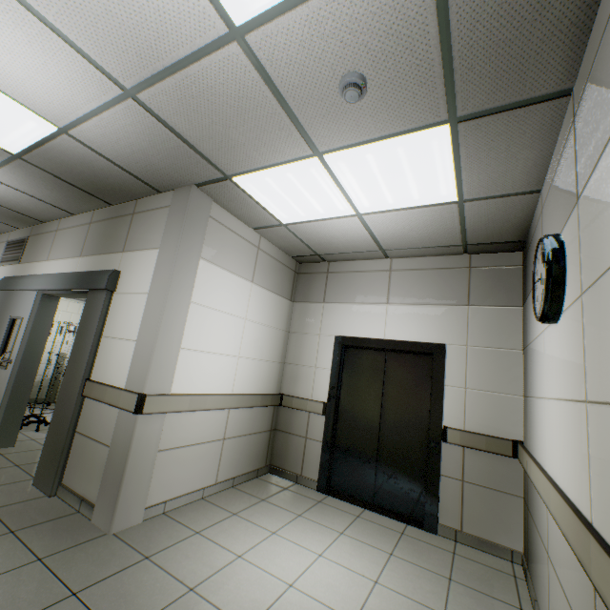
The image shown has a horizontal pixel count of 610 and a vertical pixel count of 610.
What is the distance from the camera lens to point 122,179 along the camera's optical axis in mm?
3311

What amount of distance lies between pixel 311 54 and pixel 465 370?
3.46 meters

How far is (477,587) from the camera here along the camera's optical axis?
100 inches

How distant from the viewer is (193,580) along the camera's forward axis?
2176 mm

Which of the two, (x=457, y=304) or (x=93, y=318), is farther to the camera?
(x=457, y=304)

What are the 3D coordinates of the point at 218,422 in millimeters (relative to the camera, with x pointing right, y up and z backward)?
(-1031, -1407, -3646)

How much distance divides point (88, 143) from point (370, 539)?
15.3 ft

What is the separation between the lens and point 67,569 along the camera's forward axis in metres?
2.11

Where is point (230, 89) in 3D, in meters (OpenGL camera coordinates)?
(-0.49, 1.42, -2.00)

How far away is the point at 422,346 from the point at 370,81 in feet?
9.86

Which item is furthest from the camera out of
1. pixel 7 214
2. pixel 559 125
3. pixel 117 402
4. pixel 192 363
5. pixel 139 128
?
pixel 7 214

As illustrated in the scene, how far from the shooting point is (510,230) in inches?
127

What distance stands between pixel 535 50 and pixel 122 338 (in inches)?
152

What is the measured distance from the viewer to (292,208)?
11.2 ft

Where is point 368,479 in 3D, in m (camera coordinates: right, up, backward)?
(0.82, -2.27, -3.95)

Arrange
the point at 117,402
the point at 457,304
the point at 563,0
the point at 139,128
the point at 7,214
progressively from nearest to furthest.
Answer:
the point at 563,0 < the point at 139,128 < the point at 117,402 < the point at 457,304 < the point at 7,214

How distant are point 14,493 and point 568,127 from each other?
5371 mm

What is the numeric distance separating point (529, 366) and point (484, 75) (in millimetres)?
2523

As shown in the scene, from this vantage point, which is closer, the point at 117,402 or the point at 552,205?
the point at 552,205

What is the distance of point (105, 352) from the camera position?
129 inches

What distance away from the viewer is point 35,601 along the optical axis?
1.83m

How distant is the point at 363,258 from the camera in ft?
15.0

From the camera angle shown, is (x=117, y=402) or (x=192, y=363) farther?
(x=192, y=363)
